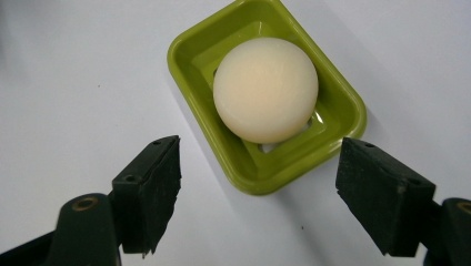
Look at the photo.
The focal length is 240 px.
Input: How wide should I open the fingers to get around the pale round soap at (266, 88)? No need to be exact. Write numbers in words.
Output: Six centimetres.
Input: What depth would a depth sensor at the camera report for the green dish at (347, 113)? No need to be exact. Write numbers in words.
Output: Fifteen centimetres.
